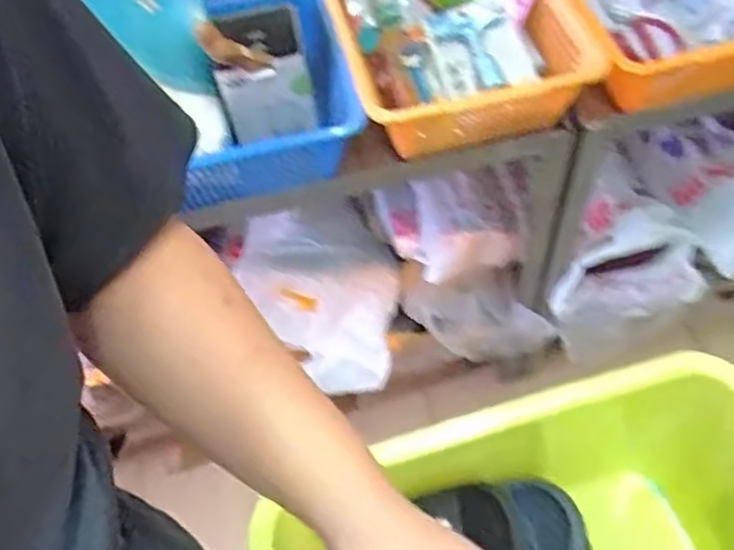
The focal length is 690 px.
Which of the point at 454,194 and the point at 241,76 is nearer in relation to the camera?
the point at 241,76

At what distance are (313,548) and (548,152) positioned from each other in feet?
1.895

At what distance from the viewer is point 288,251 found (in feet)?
3.878

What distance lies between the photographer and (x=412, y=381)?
1.492m

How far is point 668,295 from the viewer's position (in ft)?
3.958

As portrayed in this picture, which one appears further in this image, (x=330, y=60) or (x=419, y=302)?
(x=419, y=302)

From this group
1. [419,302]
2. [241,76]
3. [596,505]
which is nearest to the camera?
[241,76]

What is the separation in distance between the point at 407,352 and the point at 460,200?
29.7cm

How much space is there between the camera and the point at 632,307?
1244mm

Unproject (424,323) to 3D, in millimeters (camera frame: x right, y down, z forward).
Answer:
(97, 82, 1163)

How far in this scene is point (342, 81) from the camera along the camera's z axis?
0.804m

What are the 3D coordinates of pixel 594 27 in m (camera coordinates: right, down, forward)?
(0.272, -0.296, 0.805)

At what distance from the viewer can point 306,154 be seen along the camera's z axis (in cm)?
77.9

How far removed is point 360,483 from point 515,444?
2.023 ft

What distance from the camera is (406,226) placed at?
3.985 feet

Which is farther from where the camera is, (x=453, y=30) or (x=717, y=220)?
(x=717, y=220)

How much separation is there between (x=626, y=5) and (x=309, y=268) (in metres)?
0.632

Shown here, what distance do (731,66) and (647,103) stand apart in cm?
14.9

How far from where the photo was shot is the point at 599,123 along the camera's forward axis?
2.775 feet

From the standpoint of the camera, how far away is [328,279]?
1.176 meters

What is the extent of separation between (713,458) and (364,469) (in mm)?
547

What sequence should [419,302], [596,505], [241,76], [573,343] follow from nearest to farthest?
[241,76] < [596,505] < [419,302] < [573,343]

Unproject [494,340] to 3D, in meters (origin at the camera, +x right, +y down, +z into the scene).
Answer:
(0.228, 0.116, 1.236)
